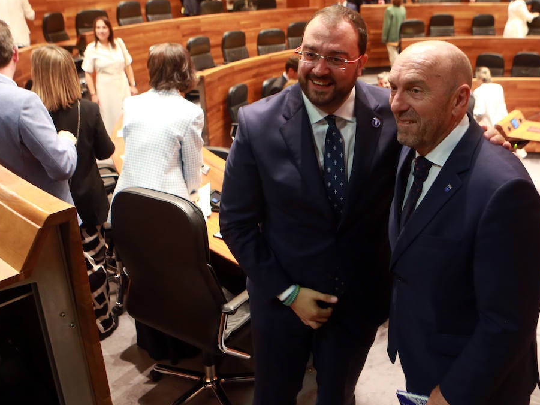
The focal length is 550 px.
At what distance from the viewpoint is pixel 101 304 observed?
9.61ft

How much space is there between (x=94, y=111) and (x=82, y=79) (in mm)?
4329

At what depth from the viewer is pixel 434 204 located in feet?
4.37

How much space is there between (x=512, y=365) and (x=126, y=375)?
195 centimetres

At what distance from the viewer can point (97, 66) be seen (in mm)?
5029

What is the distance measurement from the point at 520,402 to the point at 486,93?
14.9 feet

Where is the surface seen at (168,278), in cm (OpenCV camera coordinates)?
(-39, 29, 216)

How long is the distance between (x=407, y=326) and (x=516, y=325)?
0.31m

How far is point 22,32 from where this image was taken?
17.9ft

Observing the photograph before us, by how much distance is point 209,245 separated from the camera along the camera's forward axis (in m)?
2.35

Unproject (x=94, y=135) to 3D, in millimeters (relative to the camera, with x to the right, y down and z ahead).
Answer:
(-909, -348, 2893)

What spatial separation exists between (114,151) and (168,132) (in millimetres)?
1042

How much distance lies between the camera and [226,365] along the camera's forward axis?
9.13ft

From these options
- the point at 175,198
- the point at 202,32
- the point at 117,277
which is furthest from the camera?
the point at 202,32

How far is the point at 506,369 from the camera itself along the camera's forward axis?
4.30ft

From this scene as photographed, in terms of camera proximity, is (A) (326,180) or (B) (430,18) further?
(B) (430,18)

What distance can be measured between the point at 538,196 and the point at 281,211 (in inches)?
27.5

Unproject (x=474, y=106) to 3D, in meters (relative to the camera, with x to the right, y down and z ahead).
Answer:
(2.06, -0.96, 5.48)

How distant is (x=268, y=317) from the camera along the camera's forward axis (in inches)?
68.6

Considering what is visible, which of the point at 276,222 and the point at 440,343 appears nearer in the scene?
the point at 440,343

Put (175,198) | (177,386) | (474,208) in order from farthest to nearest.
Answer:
1. (177,386)
2. (175,198)
3. (474,208)

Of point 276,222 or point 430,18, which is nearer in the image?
point 276,222

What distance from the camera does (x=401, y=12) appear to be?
876 centimetres
